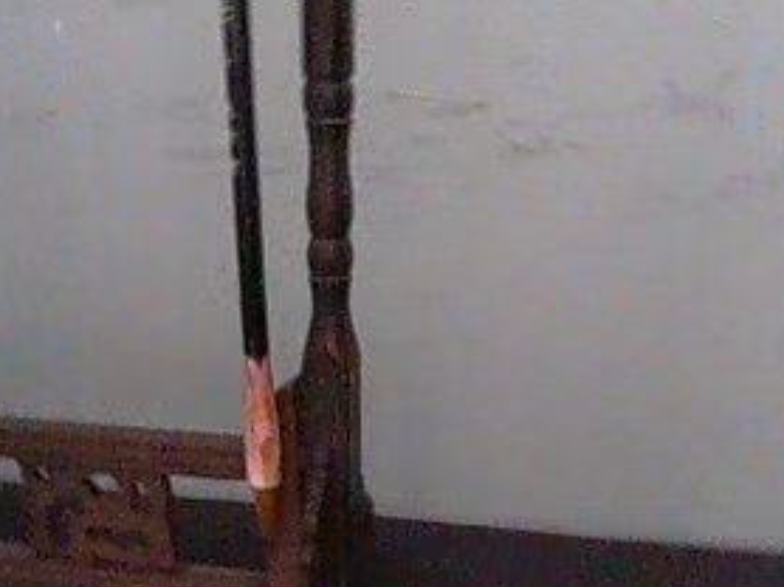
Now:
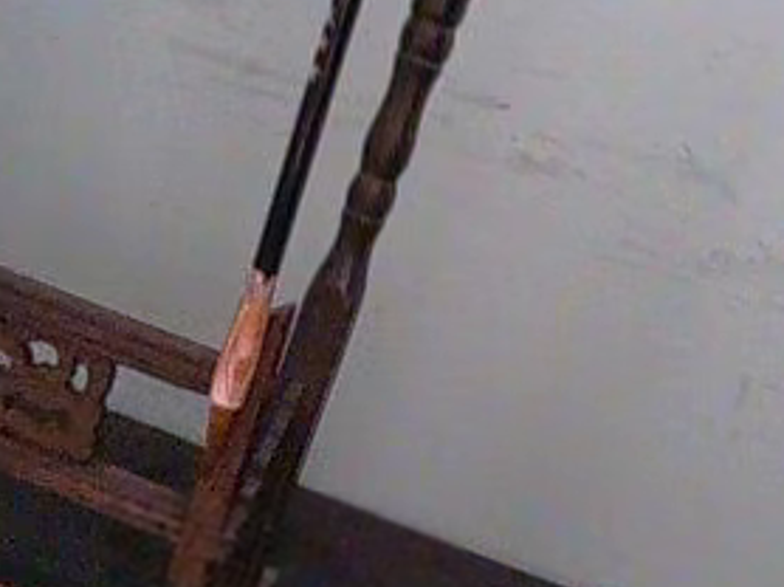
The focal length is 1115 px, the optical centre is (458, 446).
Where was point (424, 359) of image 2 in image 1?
[484, 368]
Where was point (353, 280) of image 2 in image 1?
[342, 336]
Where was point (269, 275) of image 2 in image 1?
[261, 357]
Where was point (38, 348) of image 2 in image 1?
[98, 480]
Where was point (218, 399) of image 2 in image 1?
[255, 482]
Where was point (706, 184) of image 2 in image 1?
[698, 115]
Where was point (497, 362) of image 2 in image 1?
[553, 349]
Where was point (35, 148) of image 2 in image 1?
[81, 285]
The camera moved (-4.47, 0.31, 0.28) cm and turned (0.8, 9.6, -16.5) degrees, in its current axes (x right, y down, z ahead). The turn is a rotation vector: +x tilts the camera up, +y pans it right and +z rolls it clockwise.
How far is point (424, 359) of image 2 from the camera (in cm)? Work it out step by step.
Match in image 1: (484, 368)
Lens distortion: small
Corrected for the turn = (484, 368) rotated by (-0.8, -9.6, 16.5) degrees = (318, 367)
Disparity in x = 318 - 424 = -106 px
Pixels from centre = 318 - 458 = -140 px
Depth = (focal length · move right - pixels from centre · move ahead) / disparity = (1115 · (-4.47) - (-140) · 0.28) / (-106) = (-4984.05 - (-39.2)) / (-106) = -4944.85 / (-106) = 46.6 cm
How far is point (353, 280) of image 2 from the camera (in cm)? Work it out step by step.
Match in image 1: (342, 336)
Lens distortion: small
Corrected for the turn = (342, 336) rotated by (-0.8, -9.6, 16.5) degrees = (186, 292)
Disparity in x = 186 - 353 = -167 px
Pixels from centre = 186 - 458 = -272 px
Depth = (focal length · move right - pixels from centre · move ahead) / disparity = (1115 · (-4.47) - (-272) · 0.28) / (-167) = (-4984.05 - (-76.16)) / (-167) = -4907.89 / (-167) = 29.4 cm
